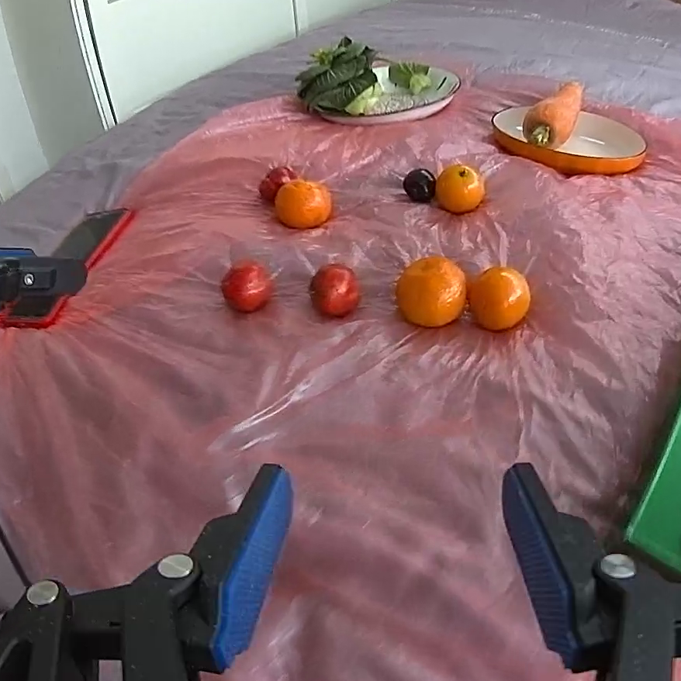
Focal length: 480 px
> The small orange at [433, 282] is fixed in place; which horizontal direction should the small red fruit at [244, 286] be shifted to reach it?
Right.
> is the small red fruit at [244, 286] more than 2 cm across
Yep.
> Given a 2.8 cm finger opening, is the small orange at [433, 282] too wide?
Yep.
